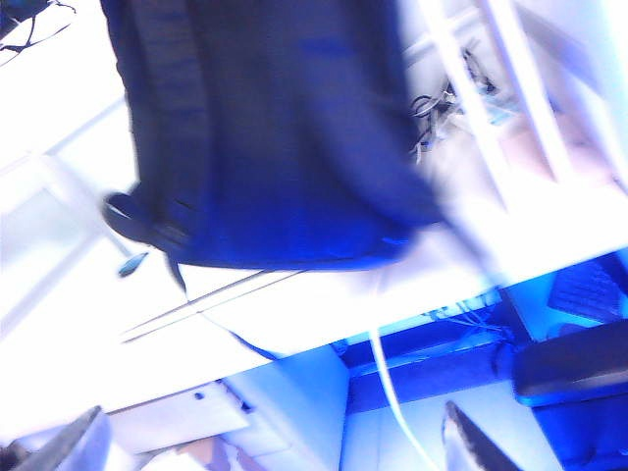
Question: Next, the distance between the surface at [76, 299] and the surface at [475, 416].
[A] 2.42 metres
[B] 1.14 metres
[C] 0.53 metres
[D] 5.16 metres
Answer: B

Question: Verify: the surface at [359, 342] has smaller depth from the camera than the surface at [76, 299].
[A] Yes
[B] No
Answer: B

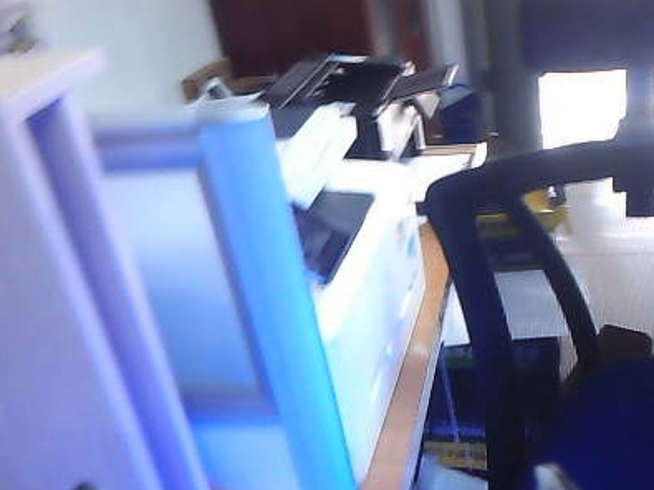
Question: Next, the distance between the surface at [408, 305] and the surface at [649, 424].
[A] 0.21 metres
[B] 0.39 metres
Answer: B

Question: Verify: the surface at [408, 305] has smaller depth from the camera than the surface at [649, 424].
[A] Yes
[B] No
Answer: B

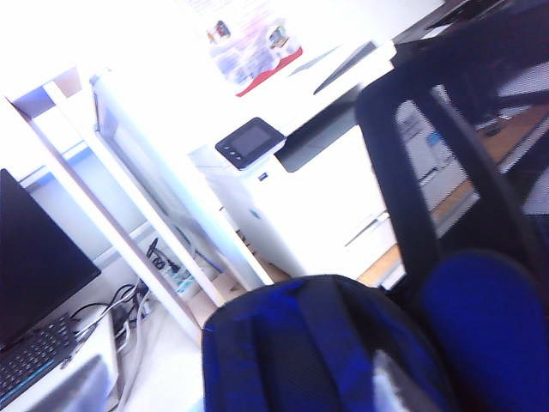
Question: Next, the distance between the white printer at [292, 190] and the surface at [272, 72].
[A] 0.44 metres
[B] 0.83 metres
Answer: B

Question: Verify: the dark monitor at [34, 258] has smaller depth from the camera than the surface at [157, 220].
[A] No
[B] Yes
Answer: A

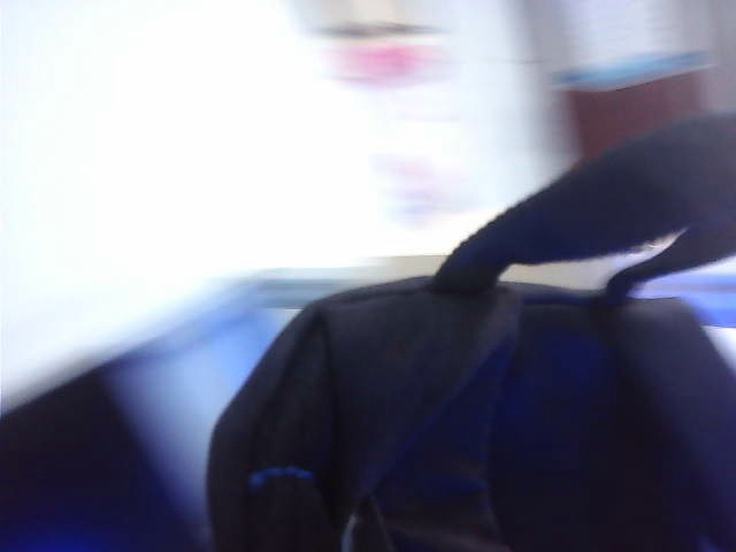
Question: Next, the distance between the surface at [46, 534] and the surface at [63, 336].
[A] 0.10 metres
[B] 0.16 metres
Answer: B

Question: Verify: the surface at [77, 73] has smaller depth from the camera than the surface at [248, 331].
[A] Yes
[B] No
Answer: A

